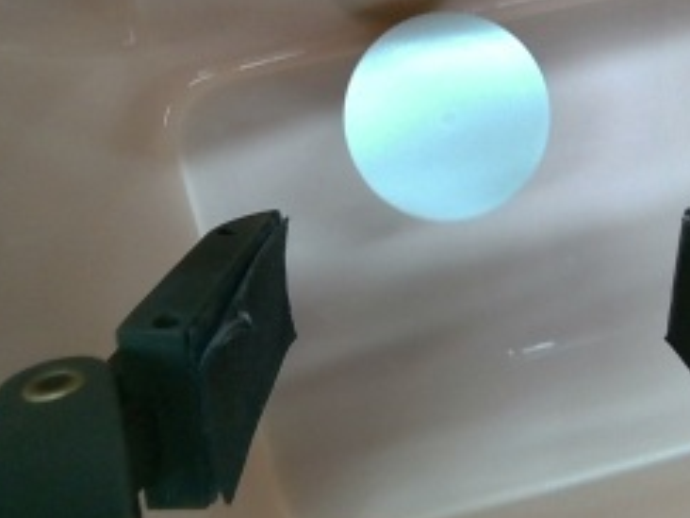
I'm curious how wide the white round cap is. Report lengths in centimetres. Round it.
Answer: 4 cm
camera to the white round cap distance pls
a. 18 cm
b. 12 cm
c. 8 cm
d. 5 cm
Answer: b.
